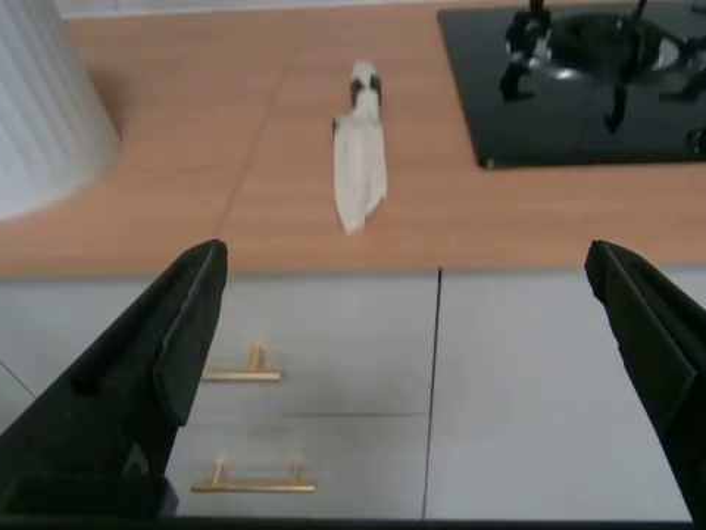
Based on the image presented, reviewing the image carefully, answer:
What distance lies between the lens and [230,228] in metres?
0.334

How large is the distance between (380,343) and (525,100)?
10.30 inches

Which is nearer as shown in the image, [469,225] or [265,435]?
[469,225]

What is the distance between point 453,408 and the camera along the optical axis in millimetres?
494

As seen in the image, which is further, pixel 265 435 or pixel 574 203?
pixel 265 435

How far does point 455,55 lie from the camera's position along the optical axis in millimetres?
529

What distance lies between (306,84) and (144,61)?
233 mm

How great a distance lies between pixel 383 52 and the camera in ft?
1.832

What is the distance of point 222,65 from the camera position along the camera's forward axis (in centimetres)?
56.2

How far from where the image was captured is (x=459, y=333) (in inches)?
15.41

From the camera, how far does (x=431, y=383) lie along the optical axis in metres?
0.458

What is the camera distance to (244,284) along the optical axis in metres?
0.351

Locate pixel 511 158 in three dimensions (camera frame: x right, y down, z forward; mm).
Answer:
(125, -84, 369)

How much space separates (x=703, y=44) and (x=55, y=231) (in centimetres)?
64.8

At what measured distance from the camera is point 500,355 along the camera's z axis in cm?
41.6

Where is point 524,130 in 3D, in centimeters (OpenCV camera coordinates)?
(14.7, -11.5, 40.0)

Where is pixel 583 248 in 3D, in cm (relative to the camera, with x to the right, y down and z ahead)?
(14.9, -1.1, 30.1)

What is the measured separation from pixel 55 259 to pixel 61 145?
95mm

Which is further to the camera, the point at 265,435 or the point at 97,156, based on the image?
the point at 265,435

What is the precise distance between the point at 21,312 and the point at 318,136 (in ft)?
0.915

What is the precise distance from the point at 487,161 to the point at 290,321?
0.658 feet
